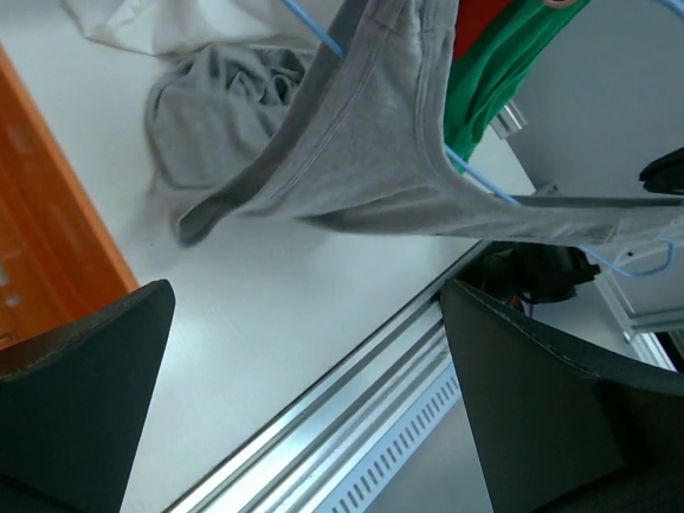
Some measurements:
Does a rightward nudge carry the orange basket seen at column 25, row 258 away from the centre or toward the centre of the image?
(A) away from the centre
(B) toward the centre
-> (B)
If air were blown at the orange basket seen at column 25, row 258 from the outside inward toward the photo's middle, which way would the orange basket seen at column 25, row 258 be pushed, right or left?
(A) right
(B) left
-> (A)
